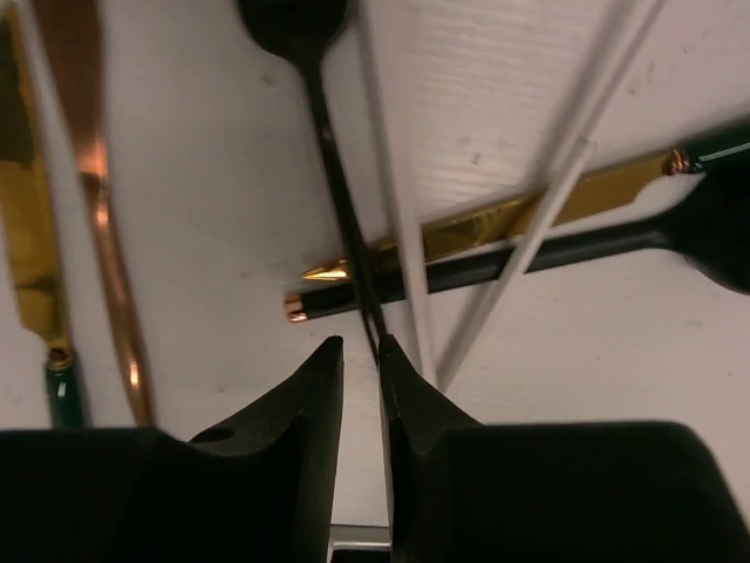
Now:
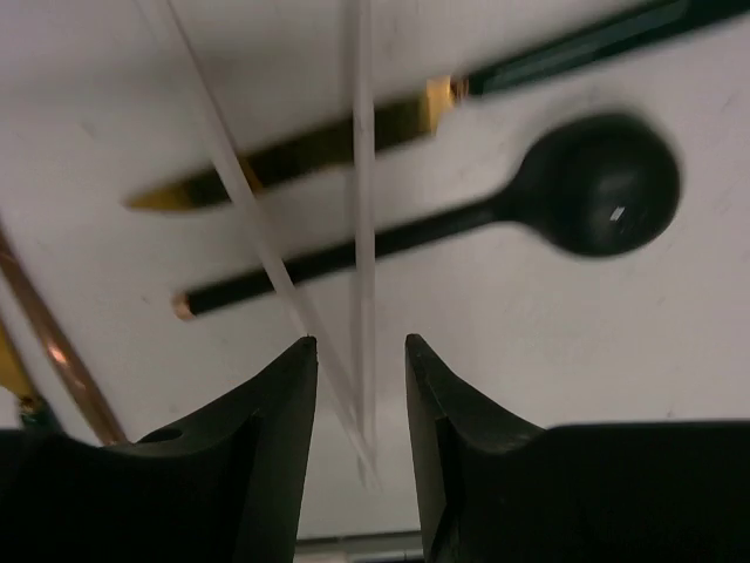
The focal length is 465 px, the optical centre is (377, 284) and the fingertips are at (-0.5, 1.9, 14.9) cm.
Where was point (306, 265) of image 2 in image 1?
[445, 271]
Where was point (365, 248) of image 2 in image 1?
[523, 257]
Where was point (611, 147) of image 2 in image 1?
out of view
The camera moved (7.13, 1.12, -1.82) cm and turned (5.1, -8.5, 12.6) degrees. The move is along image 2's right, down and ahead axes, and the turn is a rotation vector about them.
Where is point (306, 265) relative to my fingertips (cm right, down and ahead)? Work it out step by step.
In image 1: (445, 271)
Lens distortion: small
Without the rotation = (445, 271) rotated by (-5.1, 8.5, -12.6) degrees = (517, 290)
Parallax in x = 517 - 306 = 211 px
Pixels from centre = 517 - 377 = 140 px
Depth = (focal length * move right - pixels from centre * move ahead) / parallax = (465 * 7.13 - 140 * (-1.82)) / 211 = (3315.45 - (-254.8)) / 211 = 3570.25 / 211 = 16.9 cm
Right of the camera = (x - centre x) * depth / focal length = (306 - 377) * 16.9 / 465 = -2.6 cm
Down from the camera = (y - centre y) * depth / focal length = (265 - 284) * 16.9 / 465 = -0.7 cm
From the fingertips = (right, down, depth) - fingertips = (-2.6, -0.7, 16.9) - (-0.5, 1.9, 14.9) = (-2.1, -2.6, 2.0) cm
Between the fingers? no
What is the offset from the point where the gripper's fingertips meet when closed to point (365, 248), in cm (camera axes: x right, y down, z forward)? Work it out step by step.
In image 1: (523, 257)
Lens distortion: small
Without the rotation = (523, 257) rotated by (-5.1, 8.5, -12.6) degrees = (596, 257)
Parallax in x = 596 - 365 = 231 px
Pixels from centre = 596 - 377 = 219 px
Depth = (focal length * move right - pixels from centre * move ahead) / parallax = (465 * 7.13 - 219 * (-1.82)) / 231 = (3315.45 - (-398.58)) / 231 = 3714.03 / 231 = 16.1 cm
Right of the camera = (x - centre x) * depth / focal length = (365 - 377) * 16.1 / 465 = -0.4 cm
Down from the camera = (y - centre y) * depth / focal length = (248 - 284) * 16.1 / 465 = -1.2 cm
From the fingertips = (right, down, depth) - fingertips = (-0.4, -1.2, 16.1) - (-0.5, 1.9, 14.9) = (0.1, -3.1, 1.2) cm
Between the fingers? no
